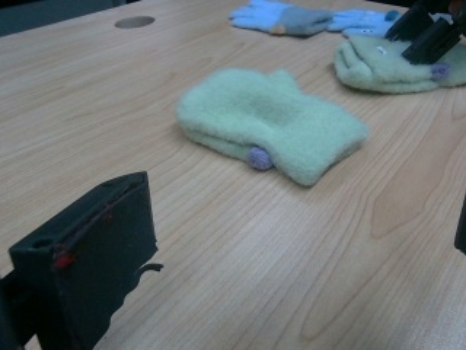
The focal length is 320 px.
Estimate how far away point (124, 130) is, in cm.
22.1
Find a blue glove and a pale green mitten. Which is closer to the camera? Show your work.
Blue glove: at (280, 18), depth ≈ 36.3 cm
Pale green mitten: at (246, 113), depth ≈ 19.6 cm
Compare the depths: 19.6 < 36.3
Closer to the camera: pale green mitten
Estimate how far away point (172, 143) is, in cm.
20.9
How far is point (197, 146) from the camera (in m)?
0.20
